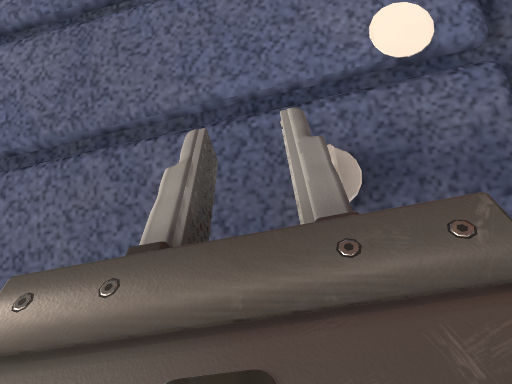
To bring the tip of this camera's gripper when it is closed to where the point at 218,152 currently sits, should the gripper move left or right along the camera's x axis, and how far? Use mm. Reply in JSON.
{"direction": "left", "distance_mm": 21}

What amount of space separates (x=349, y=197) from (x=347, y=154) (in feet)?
0.08

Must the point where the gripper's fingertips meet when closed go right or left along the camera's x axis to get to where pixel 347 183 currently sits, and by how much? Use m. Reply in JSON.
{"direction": "right", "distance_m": 0.056}

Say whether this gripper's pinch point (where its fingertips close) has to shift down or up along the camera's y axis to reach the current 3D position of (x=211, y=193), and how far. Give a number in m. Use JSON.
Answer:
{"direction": "down", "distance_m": 0.027}

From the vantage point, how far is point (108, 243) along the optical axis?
0.20 meters

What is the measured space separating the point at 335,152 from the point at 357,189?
2.5cm

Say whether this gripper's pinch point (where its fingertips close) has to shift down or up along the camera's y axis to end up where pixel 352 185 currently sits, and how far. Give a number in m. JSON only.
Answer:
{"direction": "down", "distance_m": 0.023}

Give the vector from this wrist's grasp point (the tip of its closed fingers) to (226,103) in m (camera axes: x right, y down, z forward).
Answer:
(-0.017, -0.035, 0.067)

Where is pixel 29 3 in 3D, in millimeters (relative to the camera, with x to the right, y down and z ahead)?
(-186, -154, 253)

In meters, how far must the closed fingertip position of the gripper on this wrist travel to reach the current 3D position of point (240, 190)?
0.05

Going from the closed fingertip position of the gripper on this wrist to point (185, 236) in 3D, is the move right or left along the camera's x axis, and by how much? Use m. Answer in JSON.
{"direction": "left", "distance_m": 0.017}

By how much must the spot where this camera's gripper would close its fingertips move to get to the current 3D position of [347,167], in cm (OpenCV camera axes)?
(5.6, 1.3, 2.6)

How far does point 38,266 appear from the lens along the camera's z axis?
0.689ft

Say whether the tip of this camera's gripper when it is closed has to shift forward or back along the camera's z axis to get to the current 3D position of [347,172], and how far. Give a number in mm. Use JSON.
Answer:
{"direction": "forward", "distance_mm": 25}

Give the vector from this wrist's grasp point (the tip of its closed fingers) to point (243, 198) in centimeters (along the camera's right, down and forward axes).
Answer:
(-0.4, 3.1, 4.6)

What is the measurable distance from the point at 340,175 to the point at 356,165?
0.060 ft

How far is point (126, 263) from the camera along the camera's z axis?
0.07m

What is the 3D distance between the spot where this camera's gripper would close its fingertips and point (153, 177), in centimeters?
8.9

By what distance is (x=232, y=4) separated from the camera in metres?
0.22

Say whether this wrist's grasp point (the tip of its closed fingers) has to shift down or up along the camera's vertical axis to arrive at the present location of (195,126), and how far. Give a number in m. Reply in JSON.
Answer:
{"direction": "up", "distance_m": 0.020}
